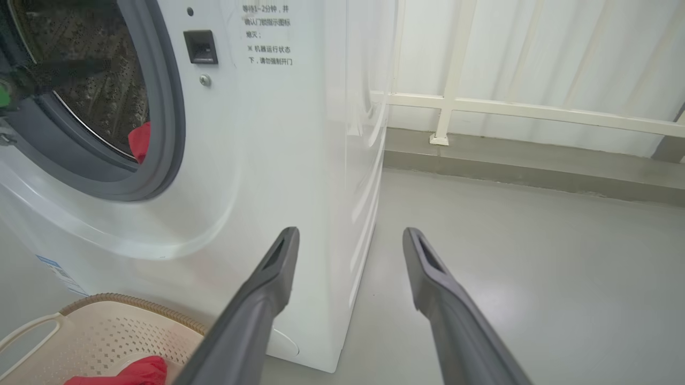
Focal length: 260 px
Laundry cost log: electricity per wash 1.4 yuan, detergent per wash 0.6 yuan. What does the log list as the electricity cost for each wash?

1.4 yuan

Give the depth of pixel (130, 162) relative to the camera. Use meters.

0.357 m

Seen from the camera, which is farther off, pixel (522, 108) or pixel (165, 370)?

pixel (522, 108)

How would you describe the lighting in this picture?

Bright, even light

So how far away from us is pixel (577, 85) in this picture in meters?

0.828 m

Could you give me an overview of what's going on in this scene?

A white front-loading washing machine stands on a smooth grey floor with its round opening visible and something red inside. A pale perforated basket holding red fabric sits in front of it, and a white railing runs along the back. Two dark gripper fingers reach in from the bottom of the view.

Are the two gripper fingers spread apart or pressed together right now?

The gripper is open, with its two fingers spread apart.

